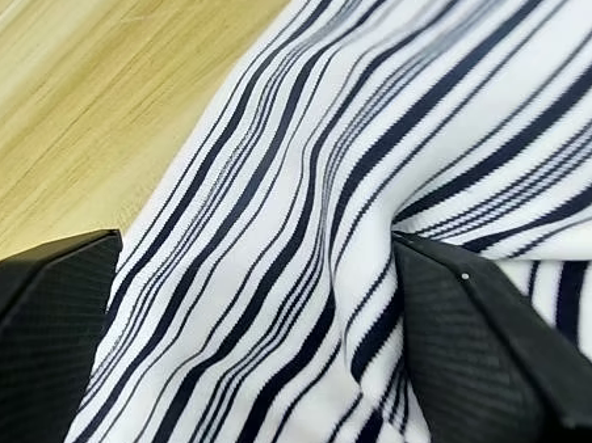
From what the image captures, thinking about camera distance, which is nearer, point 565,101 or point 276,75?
point 565,101

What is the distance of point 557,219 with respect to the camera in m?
0.088

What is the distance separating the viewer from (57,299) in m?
0.068

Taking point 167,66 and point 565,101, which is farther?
point 167,66

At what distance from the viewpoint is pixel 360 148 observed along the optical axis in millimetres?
105

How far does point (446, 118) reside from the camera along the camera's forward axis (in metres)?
0.101

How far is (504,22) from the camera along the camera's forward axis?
0.107 meters

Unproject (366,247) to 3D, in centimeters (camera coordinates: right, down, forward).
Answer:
(1.6, 0.6, 9.3)

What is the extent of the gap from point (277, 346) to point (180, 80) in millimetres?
105

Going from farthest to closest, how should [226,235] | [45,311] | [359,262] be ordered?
1. [226,235]
2. [359,262]
3. [45,311]

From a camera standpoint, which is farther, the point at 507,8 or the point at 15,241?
the point at 15,241

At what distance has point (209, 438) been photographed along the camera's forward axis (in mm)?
100

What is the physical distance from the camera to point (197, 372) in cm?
10.8

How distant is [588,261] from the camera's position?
85 mm

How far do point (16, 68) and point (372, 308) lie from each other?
0.674 feet

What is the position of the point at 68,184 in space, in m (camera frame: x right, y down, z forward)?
(-0.090, -0.015, 0.151)

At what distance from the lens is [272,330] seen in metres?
0.104

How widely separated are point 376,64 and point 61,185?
0.126 meters

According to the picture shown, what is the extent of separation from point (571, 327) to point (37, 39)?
23.6 cm

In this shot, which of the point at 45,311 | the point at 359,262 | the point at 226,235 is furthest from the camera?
the point at 226,235

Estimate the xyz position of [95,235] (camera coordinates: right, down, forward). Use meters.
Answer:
(-0.045, 0.003, 0.086)

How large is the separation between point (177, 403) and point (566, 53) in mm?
130
